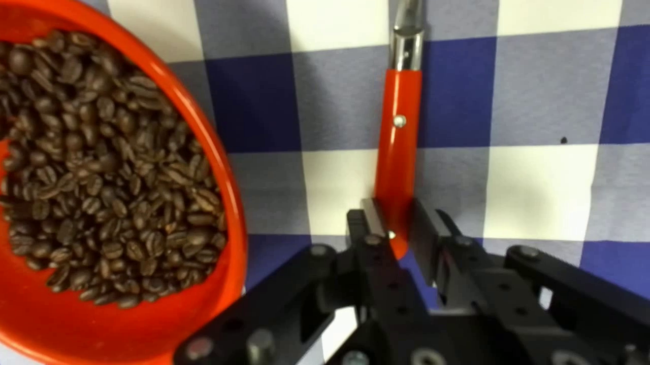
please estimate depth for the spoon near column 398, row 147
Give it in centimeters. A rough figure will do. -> Roughly 16 cm.
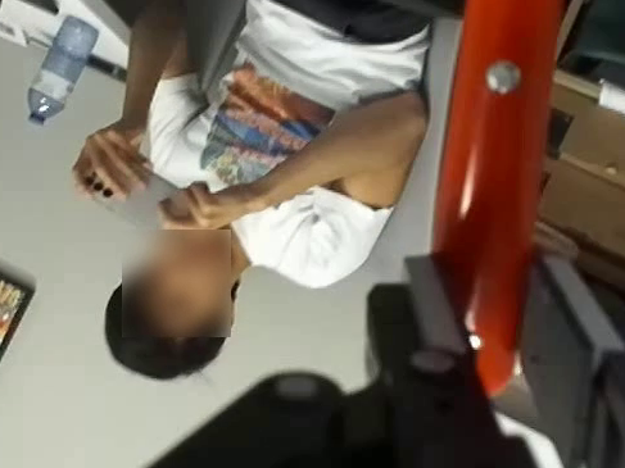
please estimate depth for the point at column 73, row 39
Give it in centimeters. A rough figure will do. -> Roughly 179 cm.
